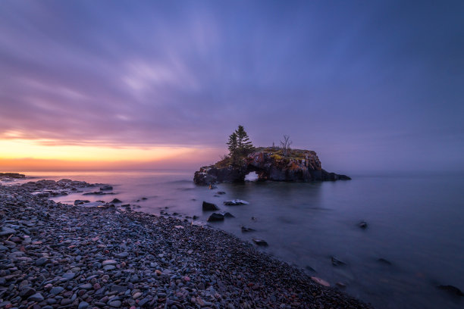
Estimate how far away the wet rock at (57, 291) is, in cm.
365.0
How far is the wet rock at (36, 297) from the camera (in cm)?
334.4
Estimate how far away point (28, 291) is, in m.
3.422
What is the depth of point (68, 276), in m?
4.184
